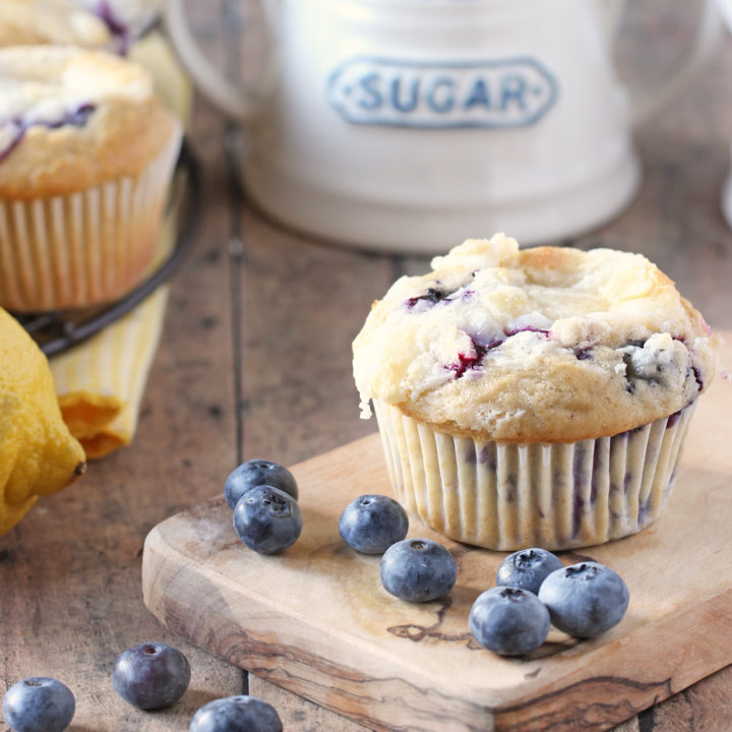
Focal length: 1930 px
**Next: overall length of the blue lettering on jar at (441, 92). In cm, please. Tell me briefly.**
Around 6.4cm, longest side.

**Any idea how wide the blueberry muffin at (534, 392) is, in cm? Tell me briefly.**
About 7.2cm, judging by the image.

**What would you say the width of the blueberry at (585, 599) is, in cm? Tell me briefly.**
About 1.7cm across.

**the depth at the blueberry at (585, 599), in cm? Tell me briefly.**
The blueberry at (585, 599) sits about 37.0cm away.

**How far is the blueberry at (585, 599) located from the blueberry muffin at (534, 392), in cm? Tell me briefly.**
Looks like 4.4cm.

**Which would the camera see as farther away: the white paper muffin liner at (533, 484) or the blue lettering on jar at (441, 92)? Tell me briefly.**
The farther one is the blue lettering on jar.

